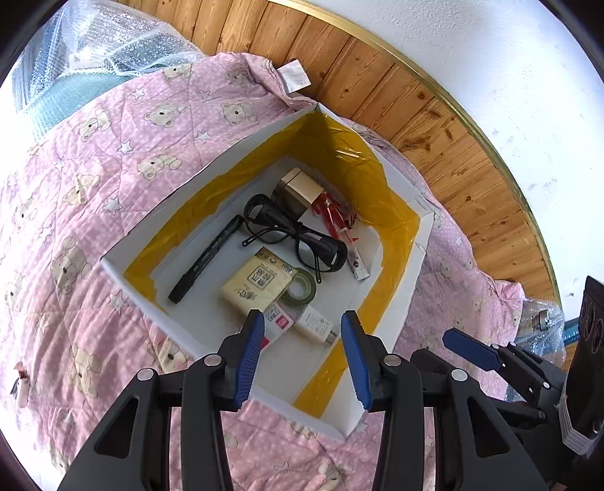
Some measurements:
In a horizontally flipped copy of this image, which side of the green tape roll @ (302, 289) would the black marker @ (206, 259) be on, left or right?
Right.
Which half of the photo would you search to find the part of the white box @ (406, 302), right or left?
Right.
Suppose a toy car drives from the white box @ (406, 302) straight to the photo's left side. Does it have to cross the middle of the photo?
Yes.
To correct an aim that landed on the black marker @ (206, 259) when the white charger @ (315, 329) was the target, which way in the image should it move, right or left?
Right.
